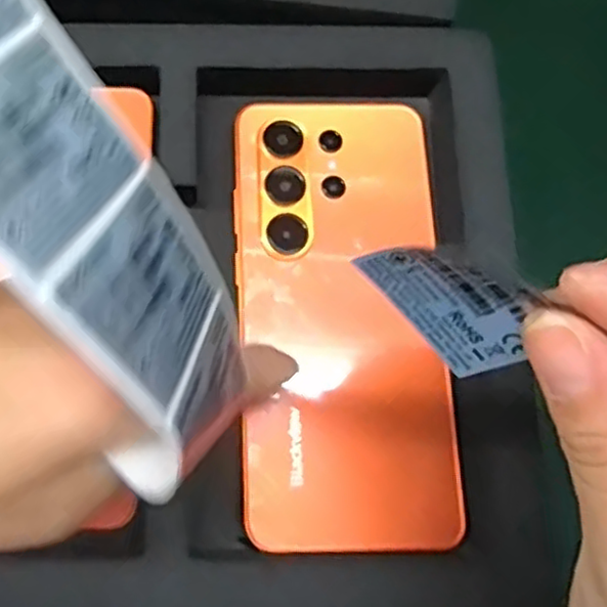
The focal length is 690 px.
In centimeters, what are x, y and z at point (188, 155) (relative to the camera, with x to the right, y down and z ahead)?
(-4.4, -5.7, 25.7)

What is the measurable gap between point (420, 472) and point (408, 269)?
0.453ft

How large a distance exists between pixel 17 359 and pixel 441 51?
211 millimetres

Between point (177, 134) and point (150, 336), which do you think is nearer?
point (150, 336)

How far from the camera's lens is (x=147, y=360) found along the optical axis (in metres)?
0.136

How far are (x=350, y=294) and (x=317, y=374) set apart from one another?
0.034 meters

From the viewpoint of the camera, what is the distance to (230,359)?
17.1 centimetres

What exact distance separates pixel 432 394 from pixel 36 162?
0.600 ft

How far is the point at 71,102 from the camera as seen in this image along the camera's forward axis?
13.1cm

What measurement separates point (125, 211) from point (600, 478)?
0.340ft

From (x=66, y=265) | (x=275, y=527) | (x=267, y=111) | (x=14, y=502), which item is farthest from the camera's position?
(x=267, y=111)

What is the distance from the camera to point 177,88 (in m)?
0.261

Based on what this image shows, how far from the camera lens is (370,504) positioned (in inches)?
10.20

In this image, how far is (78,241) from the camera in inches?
5.04

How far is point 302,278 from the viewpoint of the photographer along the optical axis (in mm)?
269

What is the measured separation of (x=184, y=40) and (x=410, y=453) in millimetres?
181

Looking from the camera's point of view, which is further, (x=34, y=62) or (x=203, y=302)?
(x=203, y=302)

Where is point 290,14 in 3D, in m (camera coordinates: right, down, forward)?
(-0.006, -0.118, 0.274)

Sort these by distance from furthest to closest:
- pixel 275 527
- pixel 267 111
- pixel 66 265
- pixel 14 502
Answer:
pixel 267 111, pixel 275 527, pixel 14 502, pixel 66 265

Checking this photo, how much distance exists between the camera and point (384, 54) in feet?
0.914

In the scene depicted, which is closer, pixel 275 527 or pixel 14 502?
pixel 14 502

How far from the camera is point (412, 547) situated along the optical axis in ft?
0.841

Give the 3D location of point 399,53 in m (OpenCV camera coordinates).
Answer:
(0.038, -0.102, 0.280)
